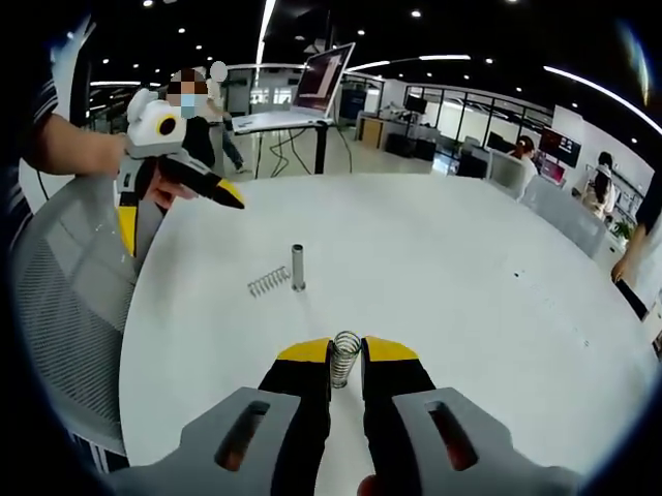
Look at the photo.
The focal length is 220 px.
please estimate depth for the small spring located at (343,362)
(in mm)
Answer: 120 mm
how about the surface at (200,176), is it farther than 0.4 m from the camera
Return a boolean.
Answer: False
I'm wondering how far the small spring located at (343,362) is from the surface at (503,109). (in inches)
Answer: 226.3 in
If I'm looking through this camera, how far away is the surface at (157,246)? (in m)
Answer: 0.271 m
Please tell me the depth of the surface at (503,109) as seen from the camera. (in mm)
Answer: 3159 mm
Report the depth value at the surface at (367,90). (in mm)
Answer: 4524 mm
